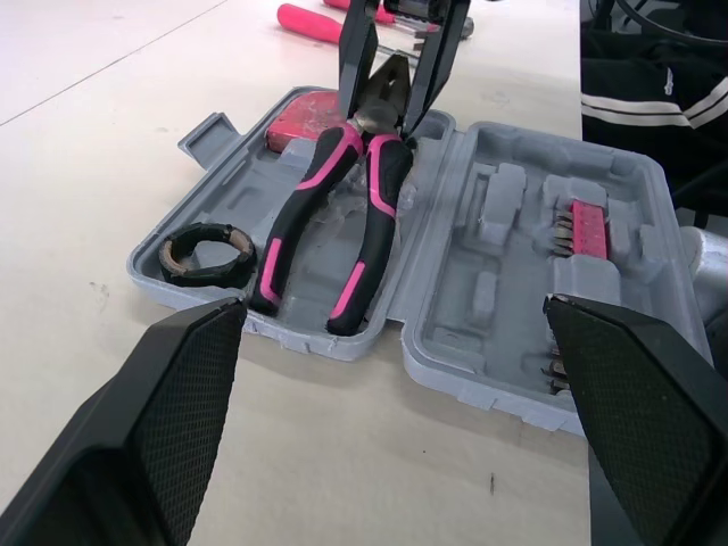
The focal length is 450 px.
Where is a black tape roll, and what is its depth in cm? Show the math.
Location: (233, 273)
Edges: (158, 253), (255, 256)
Apparent size = √((255 - 158)² + (256 - 253)²) = 97 px
Real size ≈ 4.4 cm
Distance = focal length · real size / apparent size = 450 · 4.4 / 97 = 20.4 cm
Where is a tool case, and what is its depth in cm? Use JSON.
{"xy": [473, 270], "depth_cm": 22.1}
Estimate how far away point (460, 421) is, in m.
0.173
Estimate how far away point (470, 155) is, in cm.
27.4
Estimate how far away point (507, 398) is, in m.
0.163
